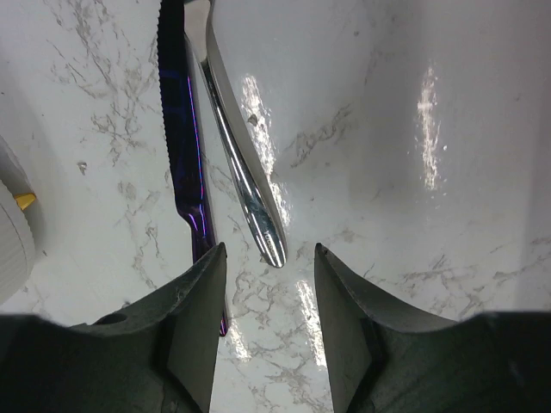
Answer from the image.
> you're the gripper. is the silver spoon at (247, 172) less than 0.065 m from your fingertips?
Yes
